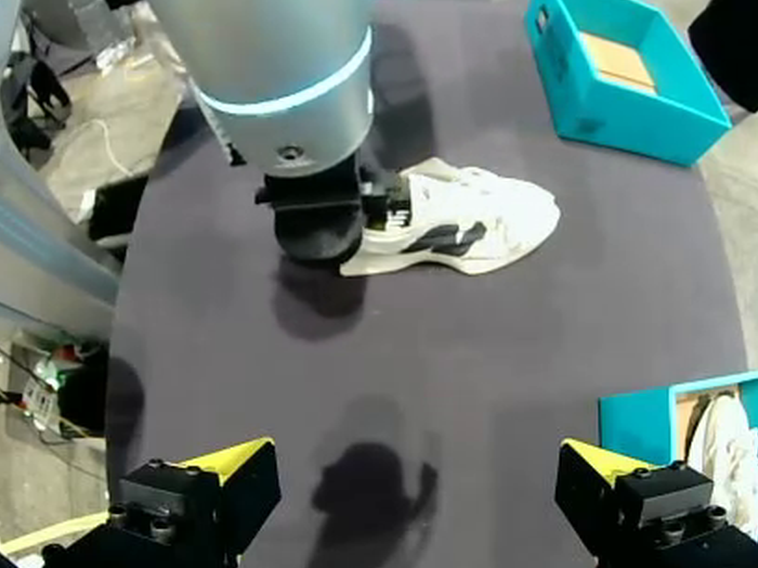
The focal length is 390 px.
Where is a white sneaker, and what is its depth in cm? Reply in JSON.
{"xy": [474, 219], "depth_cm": 41.7}
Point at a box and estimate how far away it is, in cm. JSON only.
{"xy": [677, 121], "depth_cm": 48.0}
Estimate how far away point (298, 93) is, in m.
0.160
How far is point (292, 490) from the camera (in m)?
0.389
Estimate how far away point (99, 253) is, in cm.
69.2
